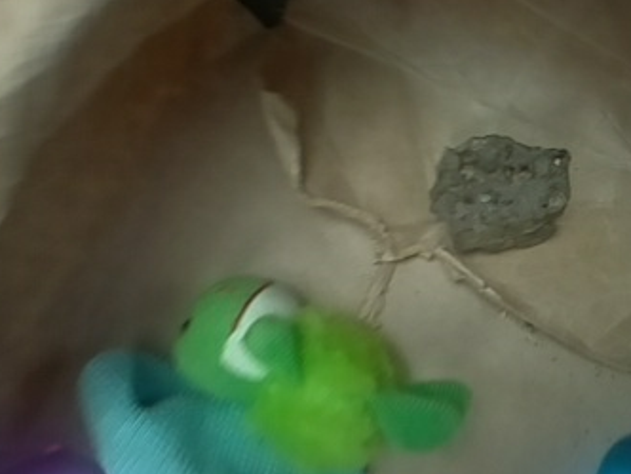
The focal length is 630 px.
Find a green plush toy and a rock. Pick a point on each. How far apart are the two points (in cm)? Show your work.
Green plush toy: pixel (318, 377), depth ≈ 15.9 cm
Rock: pixel (500, 195), depth ≈ 18.0 cm
Difference across the image ≈ 7.1 cm
Depth difference = 18.0 - 15.9 = 2.1 cm
Distance = sqrt(difference across the image^2 + depth difference^2) = sqrt(7.1^2 + 2.1^2) = 7.4 cm
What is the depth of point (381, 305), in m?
0.204
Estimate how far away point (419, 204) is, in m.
0.203
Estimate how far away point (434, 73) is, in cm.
20.7
